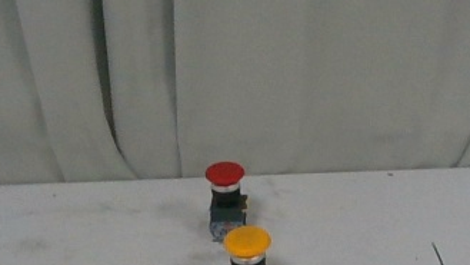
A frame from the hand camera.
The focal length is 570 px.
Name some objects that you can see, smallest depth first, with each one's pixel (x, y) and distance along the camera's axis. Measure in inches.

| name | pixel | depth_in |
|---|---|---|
| yellow push button | [246, 242] | 18.1 |
| red push button | [219, 174] | 21.6 |

